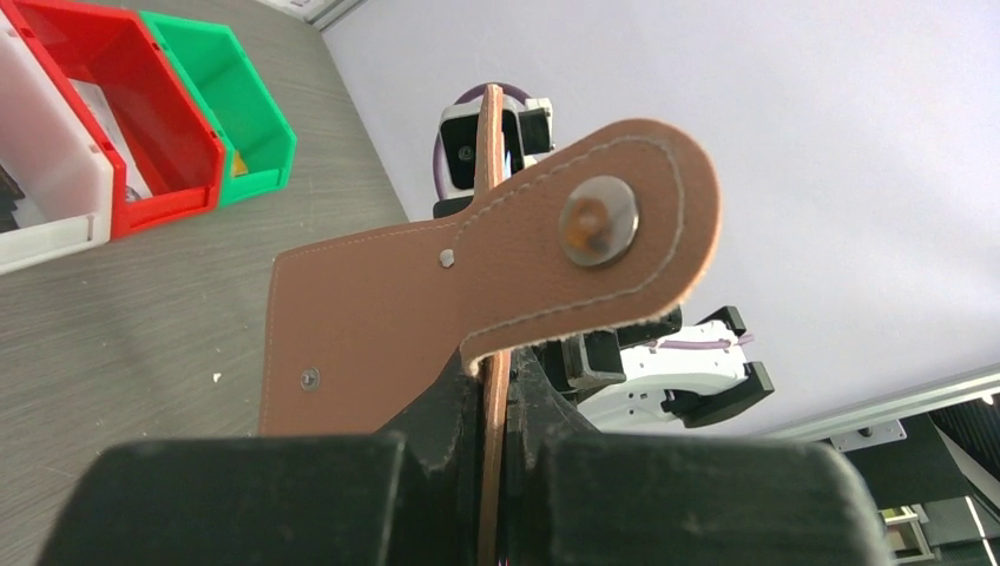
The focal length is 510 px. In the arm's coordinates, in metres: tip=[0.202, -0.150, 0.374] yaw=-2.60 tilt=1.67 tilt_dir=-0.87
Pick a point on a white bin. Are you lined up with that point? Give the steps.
White bin: pixel (53, 159)
Spot straight below the gripper: left of the image
Error right in the image ≈ -0.131 m (as if seen from straight overhead; perspective puts the point's pixel right of the landing spot)
Error up in the image ≈ 0.244 m
Image right, in the arm's axes = (cos(yaw), sin(yaw)) = (cos(-2.60), sin(-2.60)) = (-0.857, -0.516)
Image up, in the arm's axes = (-sin(yaw), cos(yaw)) = (0.516, -0.857)
Move = error right × image right + error up × image up = -0.131 × (-0.857, -0.516) + 0.244 × (0.516, -0.857) = (0.238, -0.142) m
Target = tip + move = (0.202, -0.150) + (0.238, -0.142) = (0.440, -0.292) m
Length of the move = √(0.238² + (-0.142)²) = 0.277 m
Lined up (within 0.02 m)? 0.277 ≥ 0.02, so no
